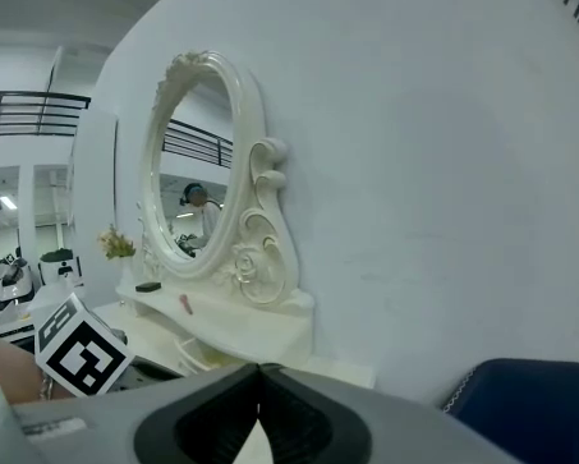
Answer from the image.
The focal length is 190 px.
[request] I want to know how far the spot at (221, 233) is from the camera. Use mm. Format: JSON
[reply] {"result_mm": 402}
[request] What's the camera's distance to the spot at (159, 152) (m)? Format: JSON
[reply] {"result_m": 0.634}
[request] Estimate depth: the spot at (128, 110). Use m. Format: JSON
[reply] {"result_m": 0.853}
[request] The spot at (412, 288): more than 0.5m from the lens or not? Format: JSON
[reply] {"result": false}
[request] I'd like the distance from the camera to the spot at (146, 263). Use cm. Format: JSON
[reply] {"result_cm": 61.2}
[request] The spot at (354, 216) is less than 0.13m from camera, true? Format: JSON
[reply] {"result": false}
